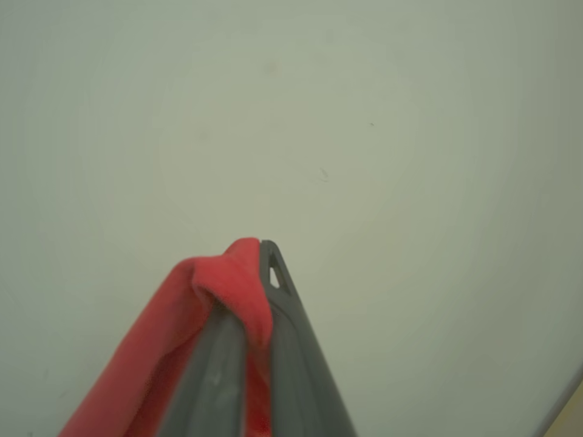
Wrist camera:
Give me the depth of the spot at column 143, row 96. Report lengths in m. 0.394 m
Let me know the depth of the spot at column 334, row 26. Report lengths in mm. 445 mm
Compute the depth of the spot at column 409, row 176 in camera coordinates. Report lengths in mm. 528 mm
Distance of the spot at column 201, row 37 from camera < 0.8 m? Yes
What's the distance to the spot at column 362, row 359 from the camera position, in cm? 55.9 cm
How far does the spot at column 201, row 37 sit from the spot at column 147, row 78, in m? 0.091 m
